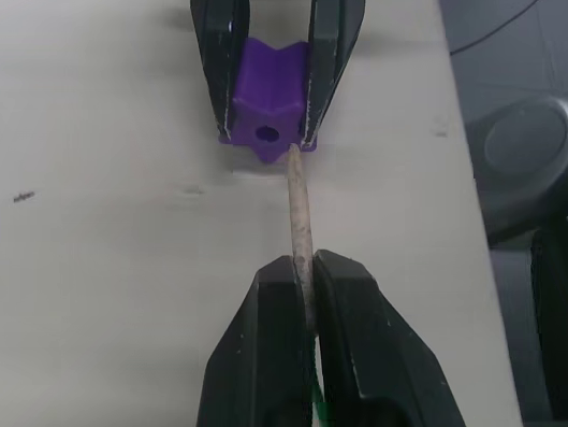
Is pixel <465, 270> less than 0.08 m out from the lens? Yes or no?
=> No
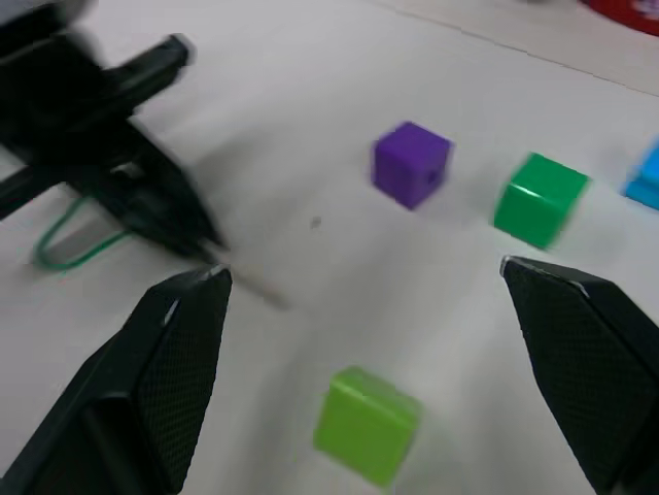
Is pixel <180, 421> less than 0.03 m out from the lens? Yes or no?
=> No
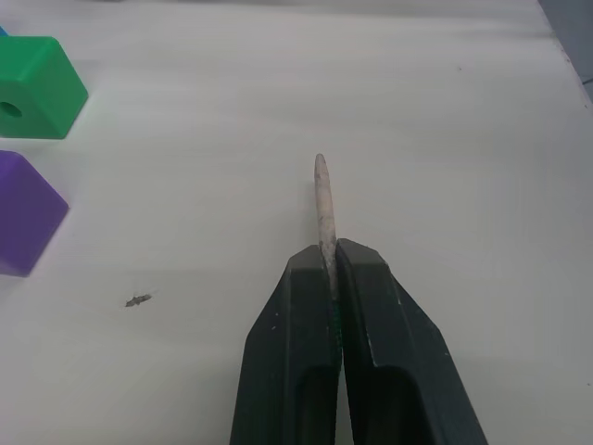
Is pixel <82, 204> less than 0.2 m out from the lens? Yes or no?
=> Yes
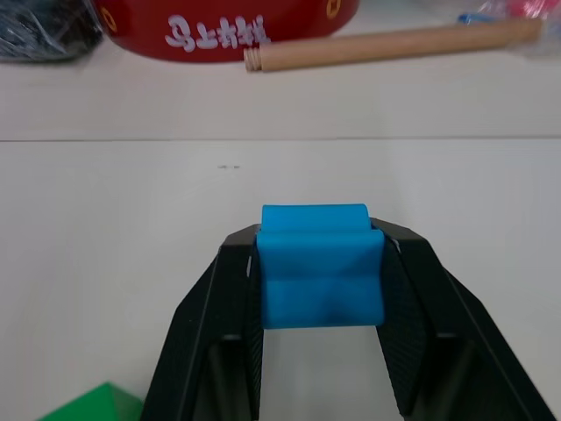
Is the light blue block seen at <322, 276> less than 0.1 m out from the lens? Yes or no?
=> Yes
